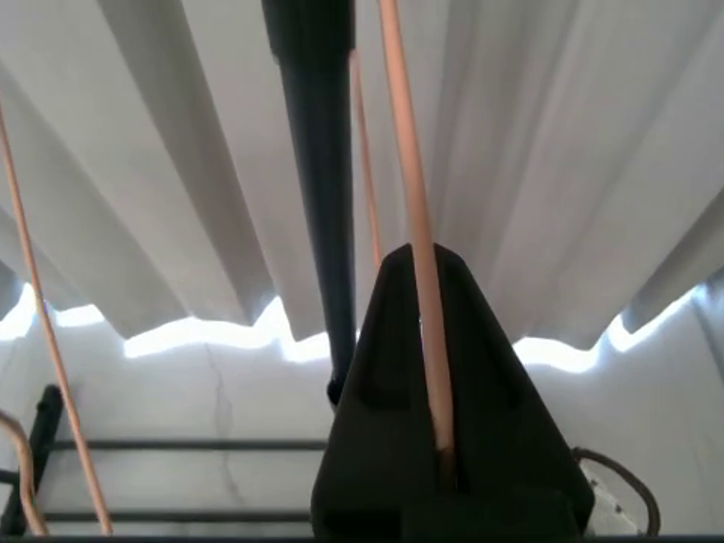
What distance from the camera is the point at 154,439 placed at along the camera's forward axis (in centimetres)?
110.9

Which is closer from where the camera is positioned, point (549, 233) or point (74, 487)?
point (549, 233)

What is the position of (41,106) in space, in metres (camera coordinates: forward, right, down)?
(0.643, -0.420, -0.217)

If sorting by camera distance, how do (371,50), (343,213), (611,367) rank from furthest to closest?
(611,367) → (371,50) → (343,213)

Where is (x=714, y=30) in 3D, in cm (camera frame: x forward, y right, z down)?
(50.2, 37.8, -25.8)

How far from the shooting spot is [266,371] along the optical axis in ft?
3.86

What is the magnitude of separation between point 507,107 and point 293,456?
0.85 meters

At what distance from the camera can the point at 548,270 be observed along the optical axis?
2.917 ft

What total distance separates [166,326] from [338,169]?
1.16m

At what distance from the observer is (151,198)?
2.606ft

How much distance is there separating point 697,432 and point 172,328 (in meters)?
1.28

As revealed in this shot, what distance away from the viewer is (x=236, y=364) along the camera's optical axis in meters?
1.18

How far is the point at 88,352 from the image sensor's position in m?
1.20

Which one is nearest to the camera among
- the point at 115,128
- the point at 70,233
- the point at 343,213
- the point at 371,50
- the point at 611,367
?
the point at 343,213

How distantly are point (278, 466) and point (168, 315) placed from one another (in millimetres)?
430

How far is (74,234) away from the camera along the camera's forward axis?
0.89 metres

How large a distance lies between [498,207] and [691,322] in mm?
833

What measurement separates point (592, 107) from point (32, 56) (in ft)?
2.22

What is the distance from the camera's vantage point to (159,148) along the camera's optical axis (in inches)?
27.51

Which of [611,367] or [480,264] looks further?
[611,367]

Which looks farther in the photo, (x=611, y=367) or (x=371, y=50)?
(x=611, y=367)

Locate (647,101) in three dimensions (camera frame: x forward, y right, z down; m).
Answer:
(0.578, 0.349, -0.207)

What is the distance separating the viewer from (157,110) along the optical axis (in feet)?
2.12
